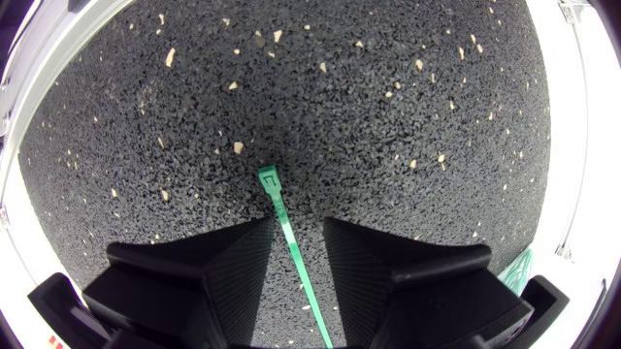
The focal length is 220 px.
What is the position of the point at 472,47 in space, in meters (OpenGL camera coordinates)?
(0.112, 0.077, -0.097)

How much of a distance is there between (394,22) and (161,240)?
0.189 m

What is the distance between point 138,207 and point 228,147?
7.5 cm

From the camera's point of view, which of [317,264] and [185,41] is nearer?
[185,41]

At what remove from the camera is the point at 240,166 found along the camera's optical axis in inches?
4.20

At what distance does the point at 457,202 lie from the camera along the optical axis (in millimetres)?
125

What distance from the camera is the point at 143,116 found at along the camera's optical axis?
95 mm

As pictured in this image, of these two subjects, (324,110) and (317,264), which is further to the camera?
(317,264)

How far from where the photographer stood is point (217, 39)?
0.292 feet

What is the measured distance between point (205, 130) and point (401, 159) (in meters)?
0.104

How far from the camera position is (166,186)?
106mm

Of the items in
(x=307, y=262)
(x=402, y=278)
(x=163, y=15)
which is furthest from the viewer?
(x=307, y=262)

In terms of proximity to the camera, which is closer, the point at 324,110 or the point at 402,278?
the point at 402,278

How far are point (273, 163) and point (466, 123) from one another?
12.2 cm

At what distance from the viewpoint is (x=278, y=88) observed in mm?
99

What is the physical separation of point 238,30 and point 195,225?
0.107m

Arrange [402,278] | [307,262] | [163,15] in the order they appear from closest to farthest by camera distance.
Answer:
[402,278] → [163,15] → [307,262]

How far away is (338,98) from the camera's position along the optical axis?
4.01 inches

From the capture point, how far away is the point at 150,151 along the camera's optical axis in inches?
3.95

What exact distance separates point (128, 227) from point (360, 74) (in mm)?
170

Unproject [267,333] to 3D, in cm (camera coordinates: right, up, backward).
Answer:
(-2.9, -14.4, -14.5)

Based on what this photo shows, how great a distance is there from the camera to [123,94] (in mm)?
90

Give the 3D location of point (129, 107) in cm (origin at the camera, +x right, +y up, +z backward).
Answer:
(-9.6, 3.1, -9.3)
